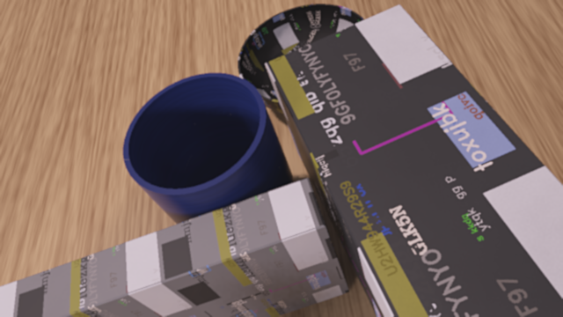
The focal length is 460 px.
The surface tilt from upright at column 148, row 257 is 90 degrees.
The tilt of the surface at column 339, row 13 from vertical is 7 degrees.
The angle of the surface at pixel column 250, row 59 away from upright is 18 degrees.
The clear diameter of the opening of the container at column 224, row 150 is 7.3 cm.
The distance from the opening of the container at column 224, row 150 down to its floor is 10.5 cm.
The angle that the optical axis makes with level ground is 53 degrees.
